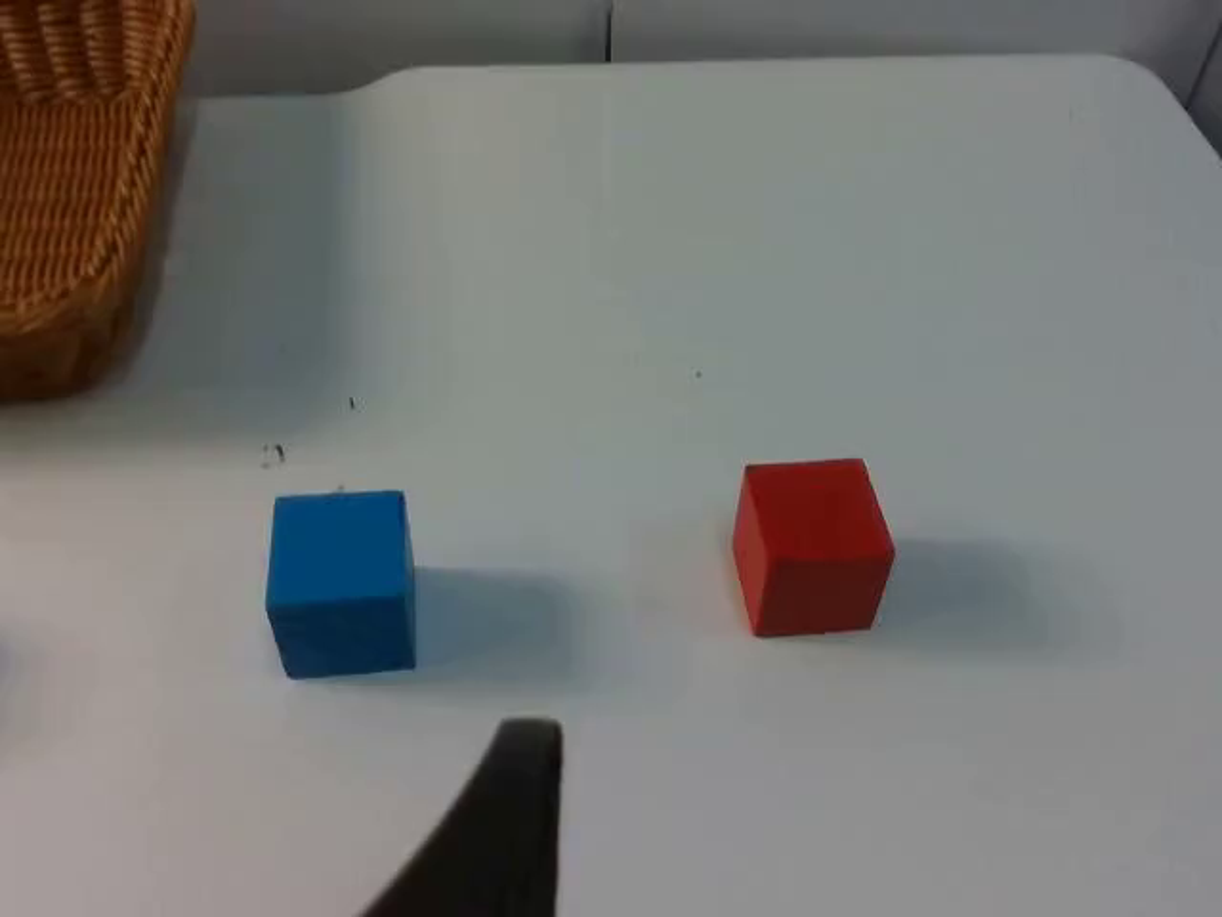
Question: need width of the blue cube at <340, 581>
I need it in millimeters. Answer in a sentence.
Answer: The width of the blue cube at <340, 581> is 51 millimeters.

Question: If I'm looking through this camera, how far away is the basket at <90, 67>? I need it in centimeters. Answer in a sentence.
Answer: Measured from the camera, the basket at <90, 67> is 68.3 centimeters away.

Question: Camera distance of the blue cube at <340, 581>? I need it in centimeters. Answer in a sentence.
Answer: Seen from the camera, the blue cube at <340, 581> lies at a depth of 41.6 centimeters.

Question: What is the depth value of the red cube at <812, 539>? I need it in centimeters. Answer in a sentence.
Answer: In camera coordinates, the red cube at <812, 539> has a depth of 43.2 centimeters.

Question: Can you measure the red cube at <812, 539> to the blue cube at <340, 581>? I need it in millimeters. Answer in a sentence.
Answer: The red cube at <812, 539> and the blue cube at <340, 581> are 173 millimeters apart.

